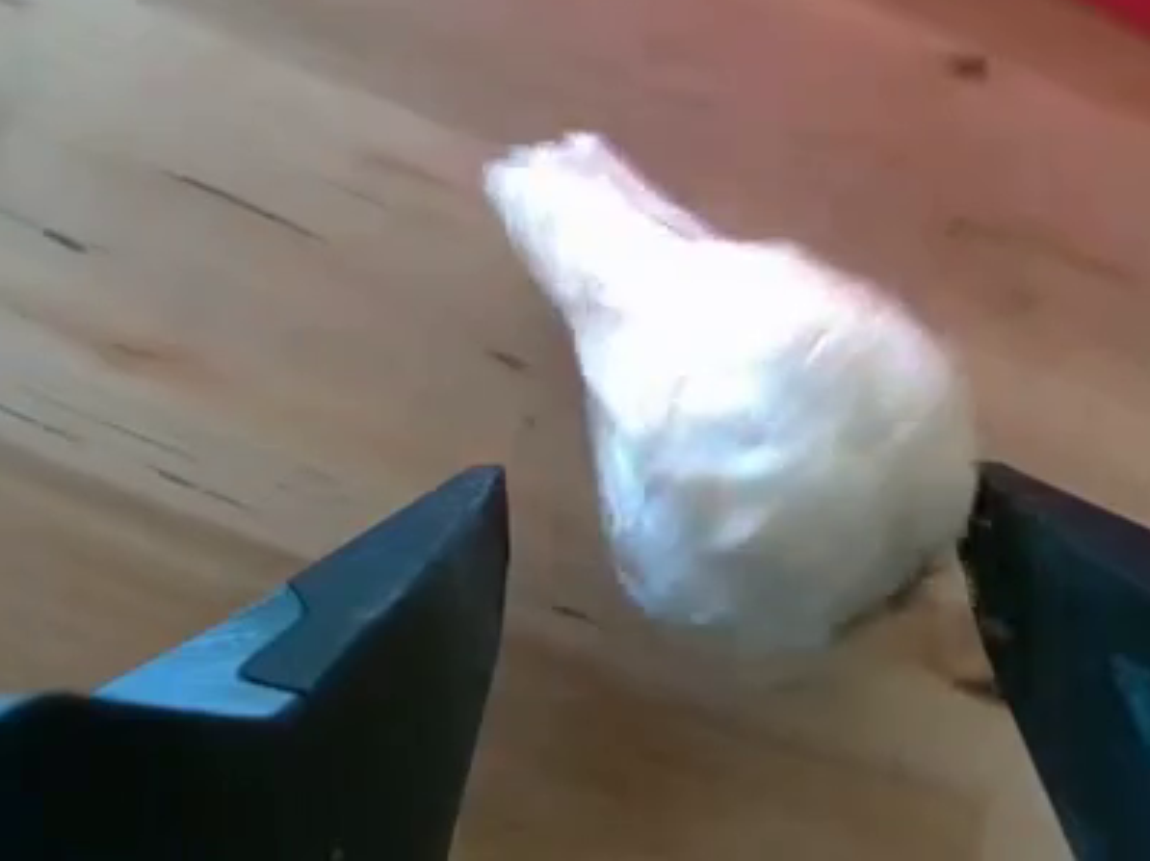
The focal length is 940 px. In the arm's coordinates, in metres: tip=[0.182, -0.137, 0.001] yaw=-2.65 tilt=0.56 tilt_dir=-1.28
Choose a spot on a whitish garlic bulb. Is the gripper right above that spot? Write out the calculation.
Whitish garlic bulb: pixel (761, 443)
Going straight down, the gripper lands at: (753, 500)
Error right in the picture ≈ -0.003 m
Error up in the picture ≈ 0.004 m
Picture right, in the arm's axes = (cos(yaw), sin(yaw)) = (cos(-2.65), sin(-2.65)) = (-0.882, -0.472)
Picture up, in the arm's axes = (-sin(yaw), cos(yaw)) = (0.472, -0.882)
Move = error right × picture right + error up × picture up = -0.003 × (-0.882, -0.472) + 0.004 × (0.472, -0.882) = (0.005, -0.002) m
Goal = tip + move = (0.182, -0.137) + (0.005, -0.002) = (0.187, -0.139) m
Distance to move = √(0.005² + (-0.002)²) = 0.005 m
Lined up (within 0.02 m)? 0.005 < 0.02, so yes
